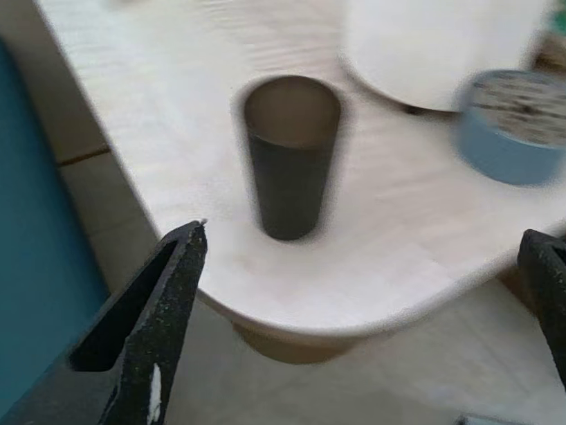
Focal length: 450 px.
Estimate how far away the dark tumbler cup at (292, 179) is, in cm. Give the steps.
Real size: about 13.0 cm
Opposite edges: (292, 76), (292, 239)
Size in the image = 239 - 76 = 163 px
Depth = focal length * real size / size in the image = 450 * 13.0 / 163 = 35.9 cm
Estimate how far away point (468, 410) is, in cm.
100.5
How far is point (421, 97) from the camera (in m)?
0.479
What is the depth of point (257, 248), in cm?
39.2
